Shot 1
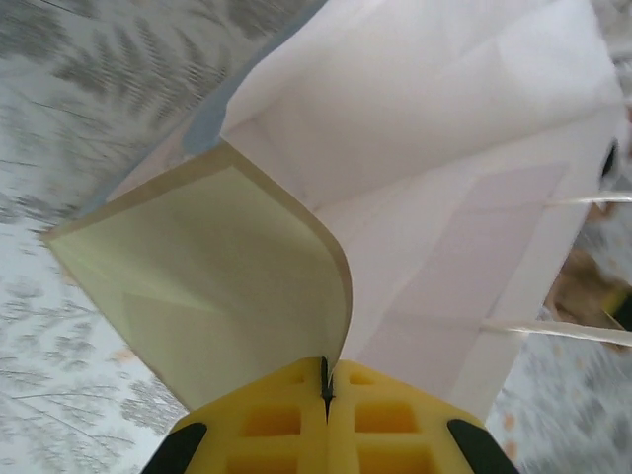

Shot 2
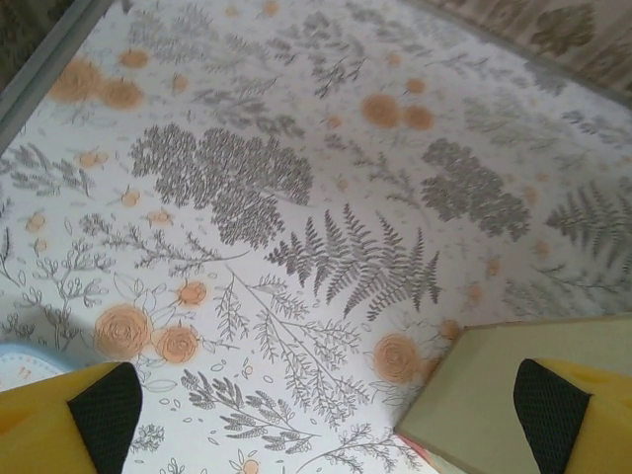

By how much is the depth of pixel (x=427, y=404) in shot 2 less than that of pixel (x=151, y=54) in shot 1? 4.5 cm
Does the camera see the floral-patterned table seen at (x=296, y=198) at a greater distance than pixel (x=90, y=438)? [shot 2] yes
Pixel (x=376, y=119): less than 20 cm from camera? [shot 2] no
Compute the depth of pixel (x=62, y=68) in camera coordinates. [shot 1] 30.7 cm
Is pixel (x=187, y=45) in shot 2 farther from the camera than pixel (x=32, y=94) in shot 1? yes
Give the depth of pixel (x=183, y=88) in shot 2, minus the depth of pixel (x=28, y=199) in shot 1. 5.8 cm
